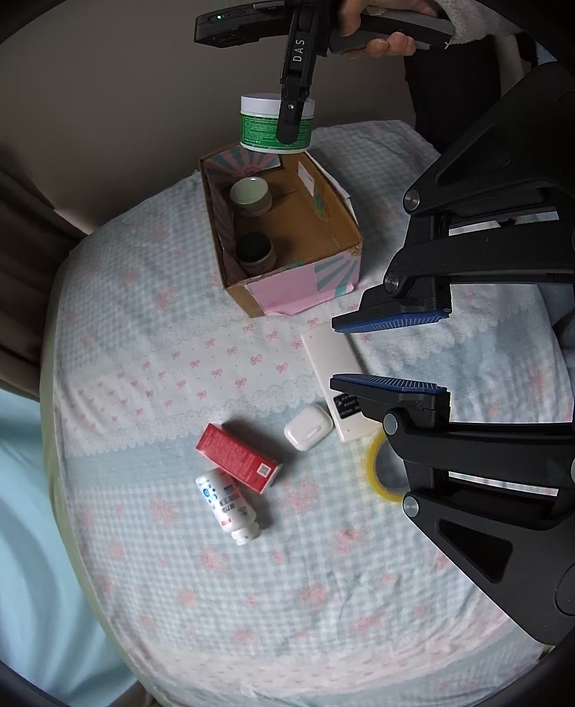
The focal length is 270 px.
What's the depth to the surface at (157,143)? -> 562mm
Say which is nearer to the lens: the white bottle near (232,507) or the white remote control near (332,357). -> the white bottle
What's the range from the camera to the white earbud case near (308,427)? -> 327mm
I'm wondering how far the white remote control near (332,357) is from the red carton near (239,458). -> 177mm
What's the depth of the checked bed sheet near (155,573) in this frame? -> 320mm
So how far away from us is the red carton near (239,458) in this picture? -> 314mm
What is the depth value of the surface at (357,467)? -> 311mm
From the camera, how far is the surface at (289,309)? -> 376mm
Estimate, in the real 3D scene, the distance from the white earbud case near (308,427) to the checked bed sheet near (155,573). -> 376mm
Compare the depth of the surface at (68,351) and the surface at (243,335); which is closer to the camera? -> the surface at (243,335)
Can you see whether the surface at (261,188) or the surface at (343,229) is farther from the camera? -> the surface at (261,188)
